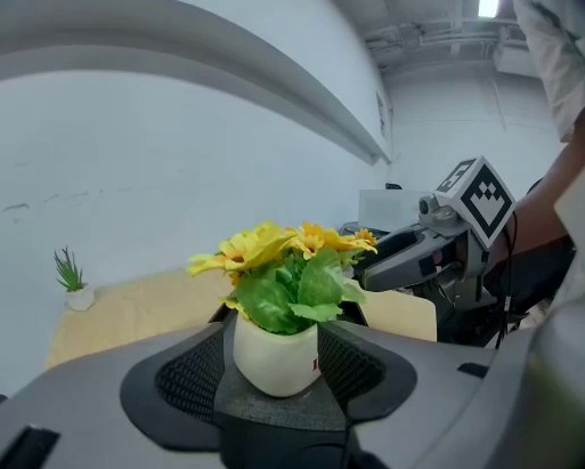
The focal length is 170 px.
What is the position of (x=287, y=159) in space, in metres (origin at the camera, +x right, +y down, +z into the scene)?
(-0.017, -0.370, 0.802)

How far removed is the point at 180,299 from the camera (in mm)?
308

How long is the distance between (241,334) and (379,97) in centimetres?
281.7

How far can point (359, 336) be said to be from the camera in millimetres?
70

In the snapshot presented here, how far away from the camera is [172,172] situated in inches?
16.19

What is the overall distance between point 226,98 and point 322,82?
1.646ft

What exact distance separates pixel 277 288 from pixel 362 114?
1571mm

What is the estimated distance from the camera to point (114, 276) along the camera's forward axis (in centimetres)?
30.9

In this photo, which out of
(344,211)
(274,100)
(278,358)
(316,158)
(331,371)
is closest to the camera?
(331,371)

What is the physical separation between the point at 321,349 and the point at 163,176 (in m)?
0.538

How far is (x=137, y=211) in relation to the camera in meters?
0.348

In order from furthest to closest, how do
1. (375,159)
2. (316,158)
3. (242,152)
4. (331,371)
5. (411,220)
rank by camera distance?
(375,159), (316,158), (411,220), (242,152), (331,371)

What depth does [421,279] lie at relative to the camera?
151 millimetres

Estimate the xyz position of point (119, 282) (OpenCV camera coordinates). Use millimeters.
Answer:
(-465, 132, 319)

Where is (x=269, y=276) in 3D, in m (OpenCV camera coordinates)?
(-0.019, 0.036, 0.143)

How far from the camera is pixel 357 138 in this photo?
1.514m

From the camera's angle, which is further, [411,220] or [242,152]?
[411,220]

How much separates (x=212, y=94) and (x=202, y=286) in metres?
0.625

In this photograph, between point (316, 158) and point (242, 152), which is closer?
point (242, 152)

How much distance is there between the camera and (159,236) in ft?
1.325

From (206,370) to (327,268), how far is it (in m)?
0.116

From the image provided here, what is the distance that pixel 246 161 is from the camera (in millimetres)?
616

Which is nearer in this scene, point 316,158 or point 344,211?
point 316,158
